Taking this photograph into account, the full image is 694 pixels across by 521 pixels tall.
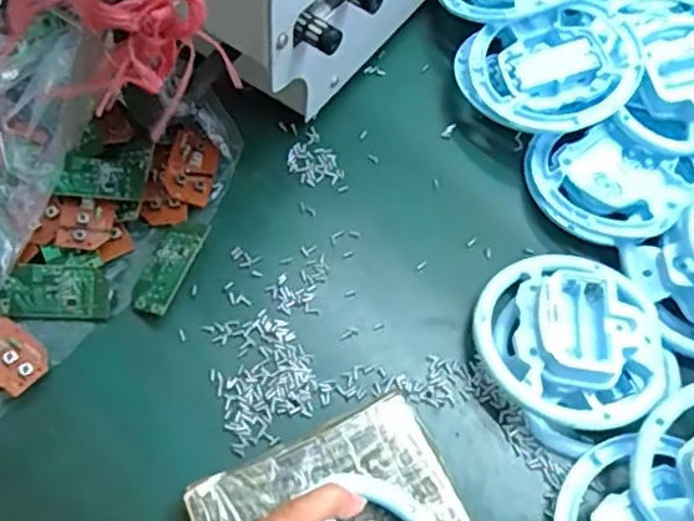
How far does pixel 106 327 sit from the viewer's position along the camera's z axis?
39.7cm

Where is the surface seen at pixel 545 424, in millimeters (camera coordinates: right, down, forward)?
(105, 87, 386)

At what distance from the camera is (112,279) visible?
409 millimetres

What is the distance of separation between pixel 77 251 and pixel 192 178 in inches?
3.20

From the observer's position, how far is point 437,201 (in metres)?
0.46

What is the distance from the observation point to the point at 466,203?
1.501 feet

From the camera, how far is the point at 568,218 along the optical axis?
0.45 m

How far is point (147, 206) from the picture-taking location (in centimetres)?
42.7

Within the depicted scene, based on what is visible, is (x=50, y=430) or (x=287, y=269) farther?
(x=287, y=269)

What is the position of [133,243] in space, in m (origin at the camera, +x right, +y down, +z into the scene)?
(-0.129, -0.010, 0.423)

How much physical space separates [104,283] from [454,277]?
205mm

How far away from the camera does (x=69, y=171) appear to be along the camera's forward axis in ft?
1.34

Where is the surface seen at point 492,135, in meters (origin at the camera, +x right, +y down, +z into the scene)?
(0.100, -0.086, 0.488)

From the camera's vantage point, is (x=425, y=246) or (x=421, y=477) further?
(x=425, y=246)

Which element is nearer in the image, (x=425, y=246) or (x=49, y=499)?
(x=49, y=499)

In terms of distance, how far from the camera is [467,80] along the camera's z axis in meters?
0.48

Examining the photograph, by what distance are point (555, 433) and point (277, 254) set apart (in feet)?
0.60

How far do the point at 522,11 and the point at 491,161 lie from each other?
103mm

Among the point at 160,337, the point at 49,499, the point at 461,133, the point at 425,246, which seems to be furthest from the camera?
the point at 461,133

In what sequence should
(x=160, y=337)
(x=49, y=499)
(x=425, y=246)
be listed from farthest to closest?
(x=425, y=246), (x=160, y=337), (x=49, y=499)

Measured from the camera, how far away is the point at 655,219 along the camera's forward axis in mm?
425

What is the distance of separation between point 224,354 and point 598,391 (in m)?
0.20

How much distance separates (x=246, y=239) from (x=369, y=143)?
0.11 meters
